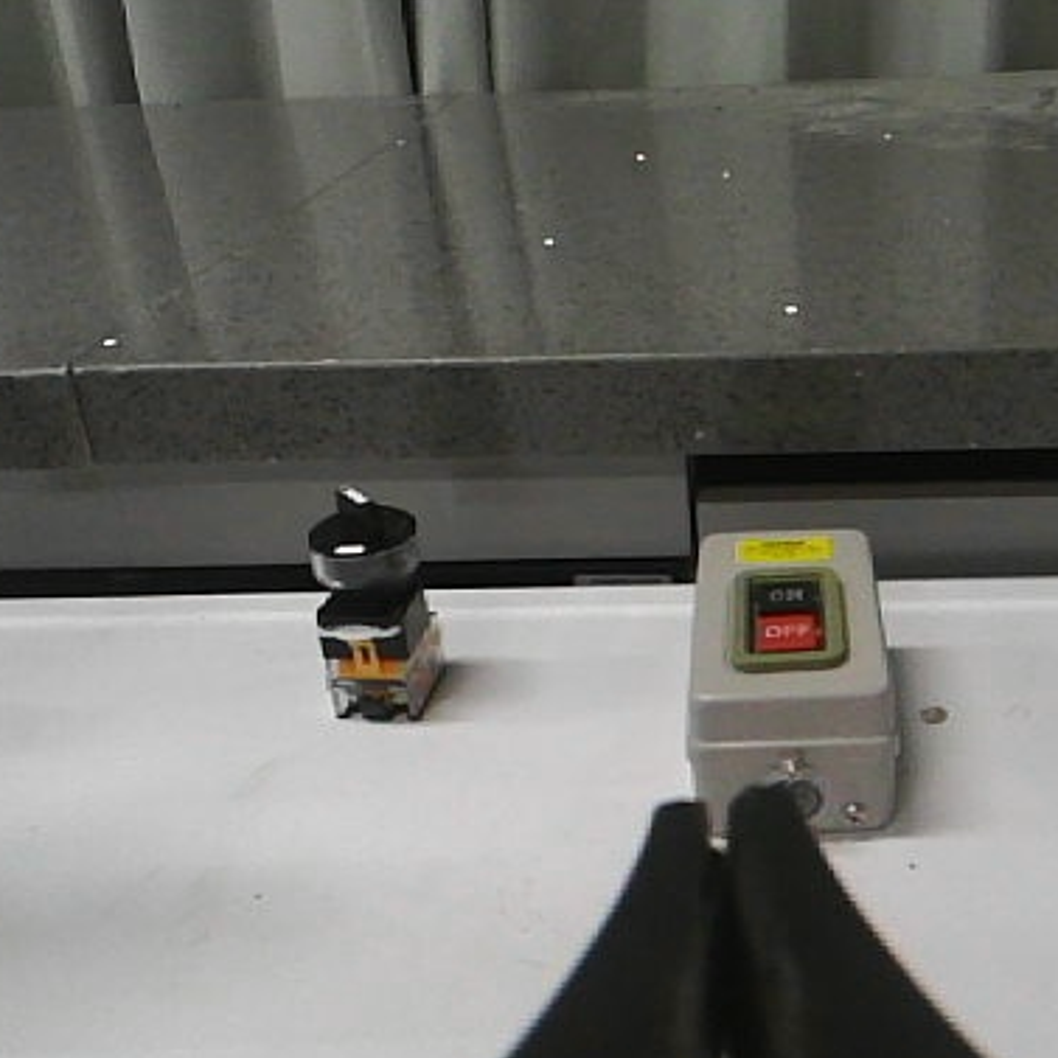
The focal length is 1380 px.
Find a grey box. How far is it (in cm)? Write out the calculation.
Pixel: (792, 680)
Edge pixels: (691, 681), (893, 681)
Apparent size = 893 - 691 = 202 px
Actual size ~ 5.6 cm
Depth = focal length * actual size / apparent size = 1380 * 5.6 / 202 = 38.3 cm
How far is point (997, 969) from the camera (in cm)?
35.0
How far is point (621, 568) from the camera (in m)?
0.55
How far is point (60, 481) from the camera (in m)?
0.54
